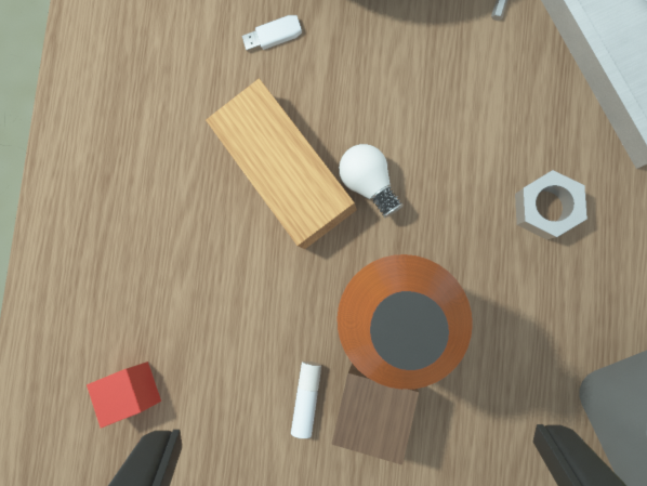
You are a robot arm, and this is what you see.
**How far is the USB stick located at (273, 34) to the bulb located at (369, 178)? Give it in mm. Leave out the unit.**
141

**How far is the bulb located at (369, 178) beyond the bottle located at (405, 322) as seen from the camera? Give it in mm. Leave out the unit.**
135

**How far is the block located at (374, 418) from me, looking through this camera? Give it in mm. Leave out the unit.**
289

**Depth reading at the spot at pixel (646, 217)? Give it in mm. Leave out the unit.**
321

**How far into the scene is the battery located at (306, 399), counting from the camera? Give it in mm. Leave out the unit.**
325

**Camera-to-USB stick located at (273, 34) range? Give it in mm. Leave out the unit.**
358

